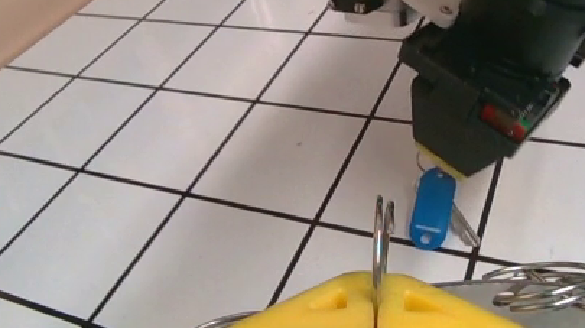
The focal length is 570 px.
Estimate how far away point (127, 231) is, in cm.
37.3
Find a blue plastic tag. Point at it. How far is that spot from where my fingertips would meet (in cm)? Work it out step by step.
Where the fingertips would meet: at (377, 302), depth ≈ 9.4 cm
Blue plastic tag: at (431, 221), depth ≈ 31.8 cm
Ahead = object depth − fingertip depth = 31.8 − 9.4 = 22.4 cm
Right of the fingertips ≈ 3.3 cm
Down from the fingertips ≈ 3.7 cm
Distance = √(ahead² + right² + down²) = √(22.4² + 3.3² + 3.7²) = 22.9 cm
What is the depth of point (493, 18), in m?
0.24
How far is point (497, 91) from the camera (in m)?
0.24
